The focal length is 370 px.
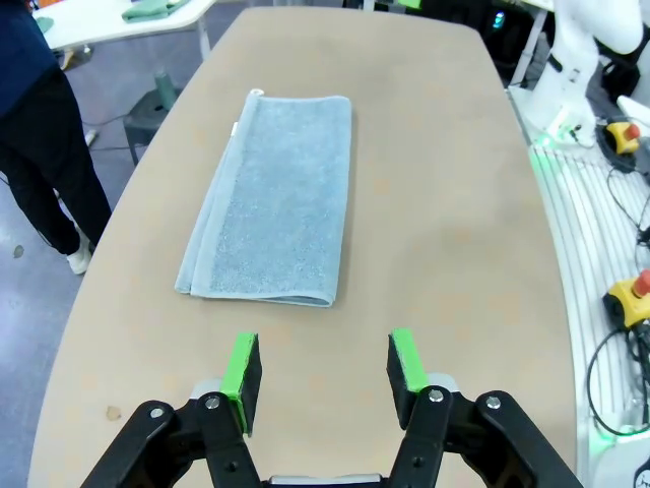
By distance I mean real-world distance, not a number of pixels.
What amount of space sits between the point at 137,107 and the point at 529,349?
1536 mm

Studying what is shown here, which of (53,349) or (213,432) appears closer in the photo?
(213,432)

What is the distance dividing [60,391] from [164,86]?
1212mm

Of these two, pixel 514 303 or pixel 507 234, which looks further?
pixel 507 234

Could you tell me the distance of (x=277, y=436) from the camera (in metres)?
0.315

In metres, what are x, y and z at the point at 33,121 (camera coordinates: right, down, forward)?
(-0.766, -0.340, 0.710)

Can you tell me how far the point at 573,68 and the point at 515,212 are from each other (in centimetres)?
46.1

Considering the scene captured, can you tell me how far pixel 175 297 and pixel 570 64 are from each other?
2.811 ft

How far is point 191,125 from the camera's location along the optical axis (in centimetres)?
54.0

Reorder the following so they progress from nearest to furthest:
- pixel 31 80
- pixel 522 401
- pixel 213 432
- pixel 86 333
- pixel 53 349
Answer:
pixel 213 432
pixel 522 401
pixel 86 333
pixel 31 80
pixel 53 349

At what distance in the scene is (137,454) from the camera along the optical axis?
7.6 cm

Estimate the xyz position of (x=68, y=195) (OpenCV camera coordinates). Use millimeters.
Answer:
(-817, -175, 974)

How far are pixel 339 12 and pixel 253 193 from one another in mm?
607

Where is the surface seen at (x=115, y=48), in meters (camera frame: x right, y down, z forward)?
(-1.797, -1.741, 2.478)

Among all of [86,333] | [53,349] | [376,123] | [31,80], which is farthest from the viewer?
[53,349]

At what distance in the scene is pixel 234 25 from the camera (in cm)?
73.9

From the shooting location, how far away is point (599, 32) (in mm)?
489

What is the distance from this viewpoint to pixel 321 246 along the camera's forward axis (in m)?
0.419

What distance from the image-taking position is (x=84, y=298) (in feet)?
1.259

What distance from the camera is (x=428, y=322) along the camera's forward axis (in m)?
0.376

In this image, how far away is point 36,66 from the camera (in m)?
0.624

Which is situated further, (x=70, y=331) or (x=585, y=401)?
(x=585, y=401)

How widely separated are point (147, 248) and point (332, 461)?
1.055 feet
